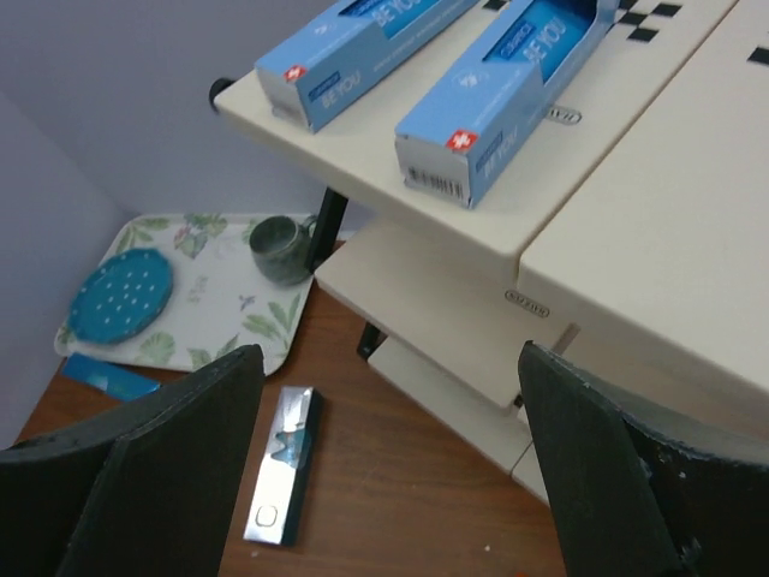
**Forward gap along the gripper's pointing direction between gripper tips and the blue toothpaste at (546, 33)? Use inches. No need to be exact. Return JSON.**
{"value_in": 6}

**How far in front of the tool tip does the blue box at (458, 138) sit along the approach axis, ignoring sideways offset? Use inches. No need to be exact. Return JSON.**
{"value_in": 3}

**The blue toothpaste at (546, 33) is to the right of the end effector, true? Return JSON.**
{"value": true}

**left or right for the blue box at (458, 138)
Return JSON.**
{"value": "right"}

